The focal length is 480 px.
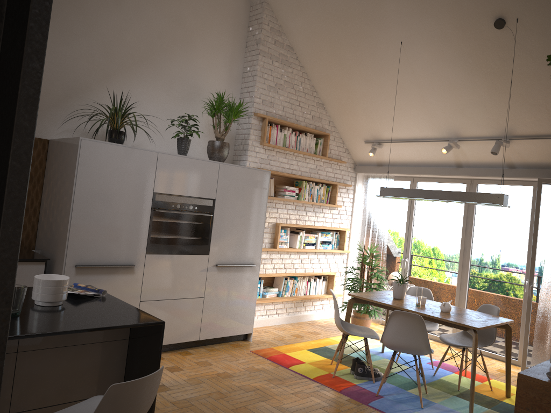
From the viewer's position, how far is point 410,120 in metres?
6.21

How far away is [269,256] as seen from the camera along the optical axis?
250 inches

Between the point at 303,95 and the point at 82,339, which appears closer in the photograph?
the point at 82,339

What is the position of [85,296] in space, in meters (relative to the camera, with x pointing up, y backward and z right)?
(-0.68, -2.94, -1.17)

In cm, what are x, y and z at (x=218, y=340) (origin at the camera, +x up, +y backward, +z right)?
(-171, -530, -63)

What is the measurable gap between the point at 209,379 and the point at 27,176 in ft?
14.3

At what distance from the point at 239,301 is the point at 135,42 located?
3092 millimetres

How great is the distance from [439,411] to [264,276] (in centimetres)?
275

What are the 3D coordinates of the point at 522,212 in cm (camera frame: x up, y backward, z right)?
(-32, -594, 308)

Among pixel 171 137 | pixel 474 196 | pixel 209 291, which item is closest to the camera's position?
pixel 474 196

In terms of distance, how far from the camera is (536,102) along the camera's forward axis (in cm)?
503

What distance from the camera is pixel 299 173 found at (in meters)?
6.67

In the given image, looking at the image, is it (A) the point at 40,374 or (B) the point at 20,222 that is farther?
(A) the point at 40,374

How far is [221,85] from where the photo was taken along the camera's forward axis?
604 cm

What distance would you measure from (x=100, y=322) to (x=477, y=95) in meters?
4.66

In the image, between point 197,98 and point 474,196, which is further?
point 197,98

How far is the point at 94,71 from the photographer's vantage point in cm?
493

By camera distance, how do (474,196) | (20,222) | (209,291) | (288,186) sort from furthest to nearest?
(288,186), (209,291), (474,196), (20,222)

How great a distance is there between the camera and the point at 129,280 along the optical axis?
176 inches

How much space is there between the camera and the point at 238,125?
6.20 metres

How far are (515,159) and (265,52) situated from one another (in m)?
3.35

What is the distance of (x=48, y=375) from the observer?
249 centimetres

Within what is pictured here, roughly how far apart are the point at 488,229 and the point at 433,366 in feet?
6.65
